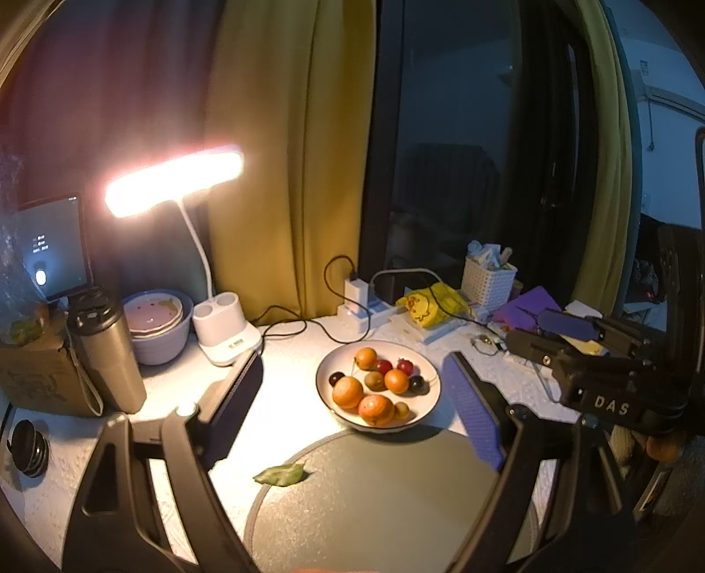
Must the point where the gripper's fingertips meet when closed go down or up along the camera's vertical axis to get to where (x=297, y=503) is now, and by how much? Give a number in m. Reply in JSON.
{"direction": "down", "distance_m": 0.191}

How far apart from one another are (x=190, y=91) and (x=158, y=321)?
364 mm

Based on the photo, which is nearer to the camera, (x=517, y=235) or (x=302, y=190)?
(x=302, y=190)

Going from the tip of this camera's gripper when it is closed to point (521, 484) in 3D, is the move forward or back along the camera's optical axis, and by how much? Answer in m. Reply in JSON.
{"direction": "back", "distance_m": 0.088}

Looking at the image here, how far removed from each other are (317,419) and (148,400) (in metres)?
0.253

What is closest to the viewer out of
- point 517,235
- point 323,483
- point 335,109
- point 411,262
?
point 323,483

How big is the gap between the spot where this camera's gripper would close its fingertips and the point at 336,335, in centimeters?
36.9

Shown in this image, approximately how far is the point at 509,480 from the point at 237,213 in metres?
0.425

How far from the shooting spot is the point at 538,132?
75.4cm

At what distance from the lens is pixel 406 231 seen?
0.642 metres

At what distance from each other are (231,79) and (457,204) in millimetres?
646

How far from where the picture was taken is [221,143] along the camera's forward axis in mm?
311

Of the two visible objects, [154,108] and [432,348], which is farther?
[432,348]

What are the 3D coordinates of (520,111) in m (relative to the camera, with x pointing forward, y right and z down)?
(0.716, 0.644, -0.656)

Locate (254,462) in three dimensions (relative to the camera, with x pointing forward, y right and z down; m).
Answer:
(0.245, -0.110, 0.204)

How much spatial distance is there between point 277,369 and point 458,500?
31.9cm

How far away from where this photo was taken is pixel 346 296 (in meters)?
0.529

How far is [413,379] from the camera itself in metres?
0.360

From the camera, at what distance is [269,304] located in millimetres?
496

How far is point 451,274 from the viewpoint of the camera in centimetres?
80.8

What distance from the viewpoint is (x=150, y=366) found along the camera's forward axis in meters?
0.342

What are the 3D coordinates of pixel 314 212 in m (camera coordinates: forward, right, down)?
(0.434, -0.060, -0.120)

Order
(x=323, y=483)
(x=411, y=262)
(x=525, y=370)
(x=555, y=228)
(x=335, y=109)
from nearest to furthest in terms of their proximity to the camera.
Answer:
(x=323, y=483) → (x=335, y=109) → (x=525, y=370) → (x=411, y=262) → (x=555, y=228)

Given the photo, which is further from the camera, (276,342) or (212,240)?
(276,342)

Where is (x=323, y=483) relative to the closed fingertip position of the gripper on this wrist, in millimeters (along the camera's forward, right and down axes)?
(102, -29, 181)

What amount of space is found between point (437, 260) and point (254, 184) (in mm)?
562

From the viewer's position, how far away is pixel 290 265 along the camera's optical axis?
1.487ft
